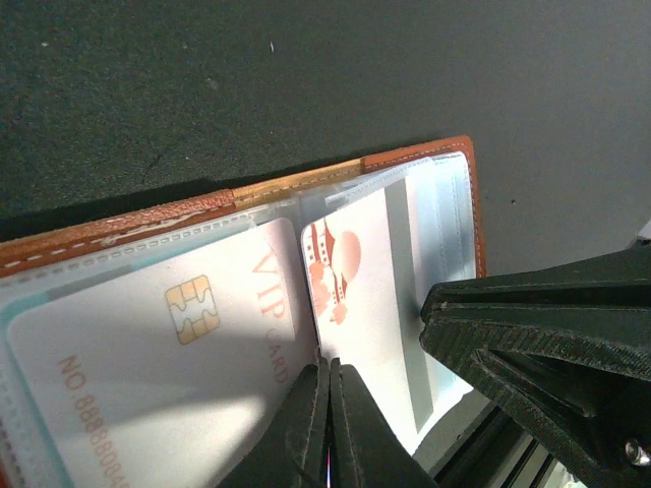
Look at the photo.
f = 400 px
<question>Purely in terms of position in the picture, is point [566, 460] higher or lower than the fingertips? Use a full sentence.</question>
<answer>Point [566, 460] is lower in the picture.</answer>
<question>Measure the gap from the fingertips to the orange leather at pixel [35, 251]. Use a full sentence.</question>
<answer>Measured at the fingertips, my distance to the orange leather at pixel [35, 251] is 6.6 centimetres.</answer>
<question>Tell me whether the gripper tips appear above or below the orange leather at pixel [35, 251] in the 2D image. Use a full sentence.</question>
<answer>The gripper tips appear below the orange leather at pixel [35, 251] in the 2D image.</answer>
